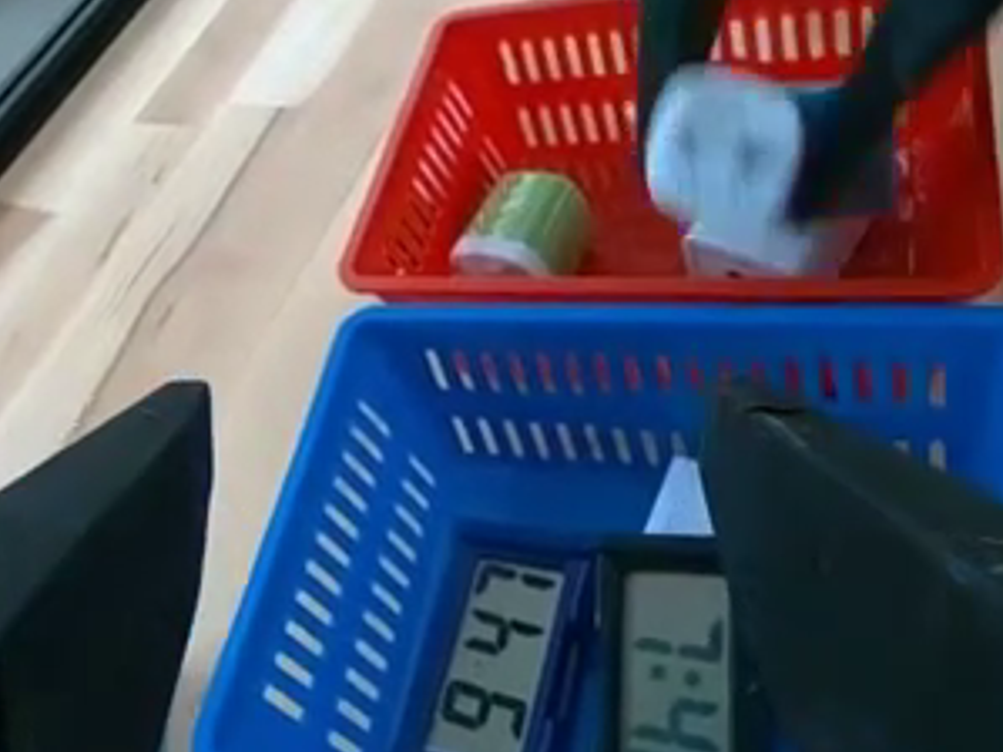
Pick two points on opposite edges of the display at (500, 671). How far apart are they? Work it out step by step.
Actual size ≈ 3.6 cm
Opposite edges: (420, 655), (575, 686)
Size in pixels = √((575 − 420)² + (686 − 655)²) = 158 px
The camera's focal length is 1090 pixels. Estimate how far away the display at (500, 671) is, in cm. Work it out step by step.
Distance from the camera = focal length × actual size / size in pixels = 1090 × 3.6 / 158 = 24.8 cm
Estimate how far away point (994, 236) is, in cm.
22.2
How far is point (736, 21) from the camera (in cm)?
31.1
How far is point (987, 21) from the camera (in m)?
0.218
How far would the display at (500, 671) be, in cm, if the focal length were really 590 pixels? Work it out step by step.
Distance from the camera = focal length × actual size / size in pixels = 590 × 3.6 / 158 = 13.4 cm
